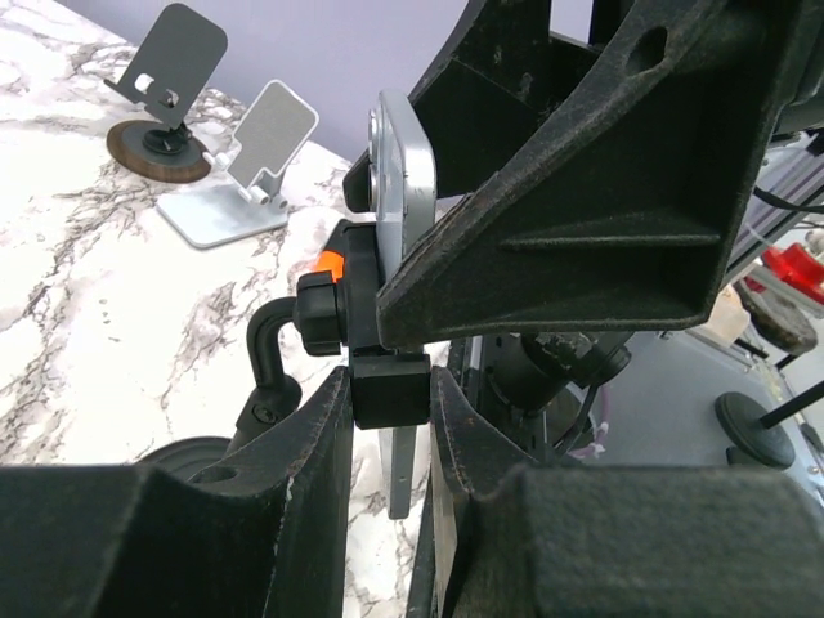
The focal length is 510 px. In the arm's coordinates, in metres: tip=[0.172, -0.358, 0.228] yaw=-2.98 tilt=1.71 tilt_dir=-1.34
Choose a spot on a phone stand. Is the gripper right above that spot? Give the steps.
Phone stand: pixel (175, 61)
Spot straight below the gripper: (393, 379)
Gap right in the image ~ -0.182 m
Gap up in the image ~ 0.381 m
Image right, in the arm's axes = (cos(yaw), sin(yaw)) = (cos(-2.98), sin(-2.98)) = (-0.987, -0.161)
Image up, in the arm's axes = (-sin(yaw), cos(yaw)) = (0.161, -0.987)
Move = gap right * image right + gap up * image up = -0.182 * (-0.987, -0.161) + 0.381 * (0.161, -0.987) = (0.241, -0.347) m
New position = tip + move = (0.172, -0.358) + (0.241, -0.347) = (0.413, -0.705) m
Distance to move = sqrt(0.241**2 + (-0.347)**2) = 0.422 m
Lined up (within 0.02 m)? 0.422 >= 0.02, so no
